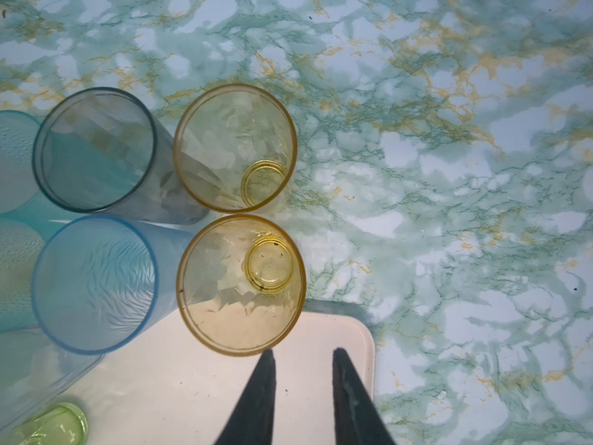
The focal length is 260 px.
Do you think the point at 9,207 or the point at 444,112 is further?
the point at 444,112

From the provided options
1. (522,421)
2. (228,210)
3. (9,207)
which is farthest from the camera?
(522,421)

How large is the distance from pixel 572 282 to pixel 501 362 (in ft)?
0.396

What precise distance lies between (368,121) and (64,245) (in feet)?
1.012

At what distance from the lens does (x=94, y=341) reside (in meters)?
0.174

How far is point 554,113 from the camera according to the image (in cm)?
30.3

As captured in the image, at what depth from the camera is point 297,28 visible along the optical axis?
32.2cm

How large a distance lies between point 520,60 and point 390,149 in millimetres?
195

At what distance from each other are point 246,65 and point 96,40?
198 millimetres

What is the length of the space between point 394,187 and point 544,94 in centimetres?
21.7

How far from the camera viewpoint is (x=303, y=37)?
1.053 feet

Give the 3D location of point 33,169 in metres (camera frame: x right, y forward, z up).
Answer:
(-0.171, 0.171, 0.033)

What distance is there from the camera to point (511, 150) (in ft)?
0.992

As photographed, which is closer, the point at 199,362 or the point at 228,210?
the point at 228,210

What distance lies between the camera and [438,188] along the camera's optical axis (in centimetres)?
30.3

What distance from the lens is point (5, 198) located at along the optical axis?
0.200 meters

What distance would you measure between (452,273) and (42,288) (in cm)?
36.6

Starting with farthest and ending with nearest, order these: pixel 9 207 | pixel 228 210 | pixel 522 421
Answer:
pixel 522 421 > pixel 9 207 > pixel 228 210

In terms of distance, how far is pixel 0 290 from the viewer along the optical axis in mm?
199

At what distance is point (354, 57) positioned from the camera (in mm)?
317

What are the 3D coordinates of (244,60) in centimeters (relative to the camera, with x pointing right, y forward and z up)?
(-6.5, 32.2, 19.2)

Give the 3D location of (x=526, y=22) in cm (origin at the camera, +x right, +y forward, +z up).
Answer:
(28.9, 31.2, 23.7)
